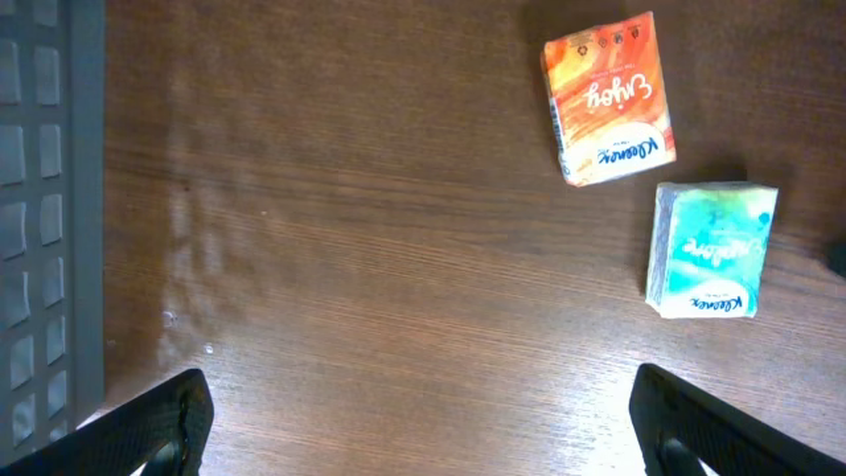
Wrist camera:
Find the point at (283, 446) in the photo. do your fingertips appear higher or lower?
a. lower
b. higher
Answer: b.
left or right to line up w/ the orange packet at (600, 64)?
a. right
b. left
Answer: a.
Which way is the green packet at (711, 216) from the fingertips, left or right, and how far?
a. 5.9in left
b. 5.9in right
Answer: b.
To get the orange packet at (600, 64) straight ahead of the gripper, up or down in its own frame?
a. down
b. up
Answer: b.
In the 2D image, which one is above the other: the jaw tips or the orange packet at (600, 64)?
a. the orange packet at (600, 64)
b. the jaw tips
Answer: a.
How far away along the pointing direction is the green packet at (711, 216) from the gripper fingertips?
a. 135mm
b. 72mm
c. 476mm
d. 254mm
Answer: a.
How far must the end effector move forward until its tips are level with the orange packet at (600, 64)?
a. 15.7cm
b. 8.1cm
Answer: a.
